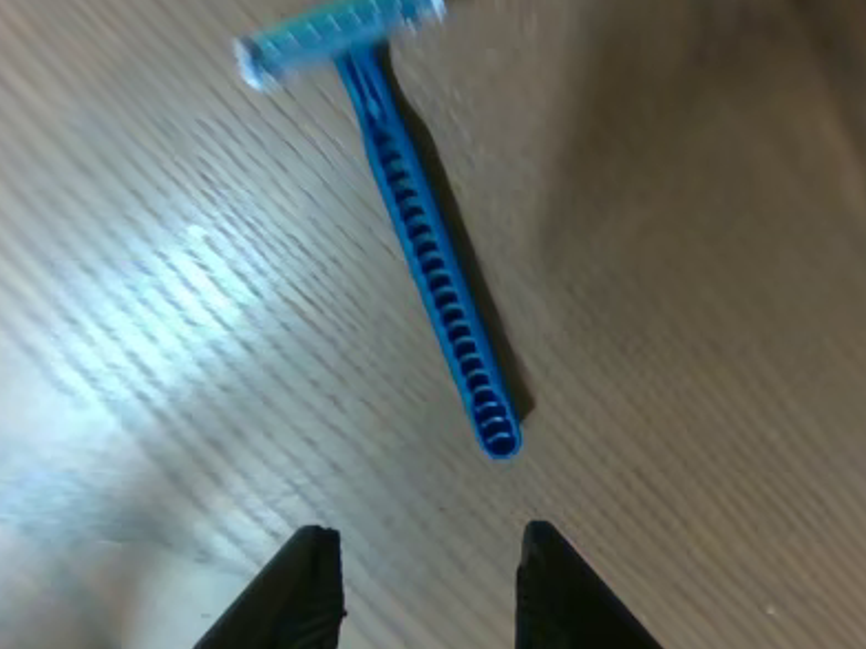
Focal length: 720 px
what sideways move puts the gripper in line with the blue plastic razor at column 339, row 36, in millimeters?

14 to the left

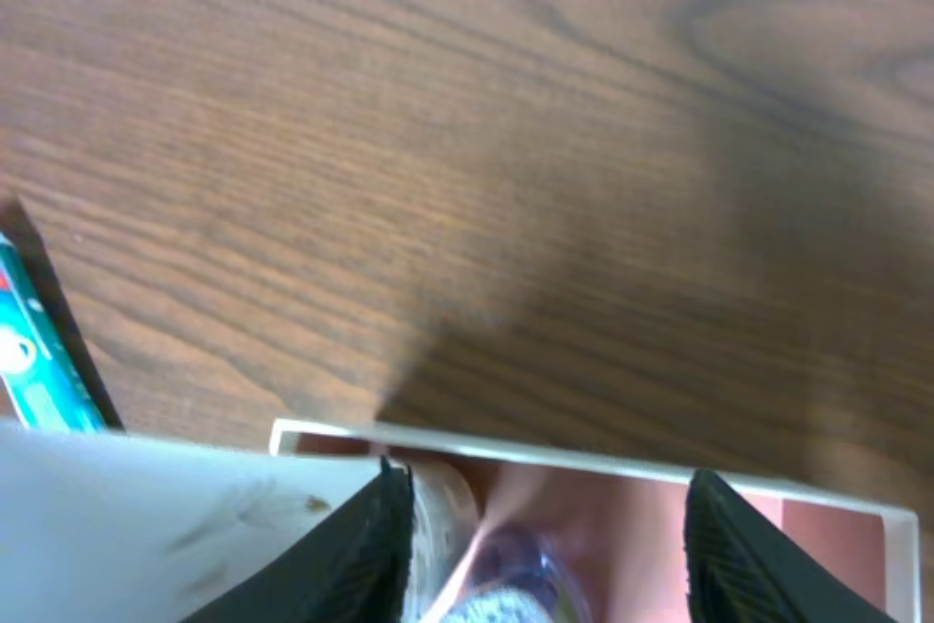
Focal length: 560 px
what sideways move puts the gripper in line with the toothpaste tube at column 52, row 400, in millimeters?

218 to the left

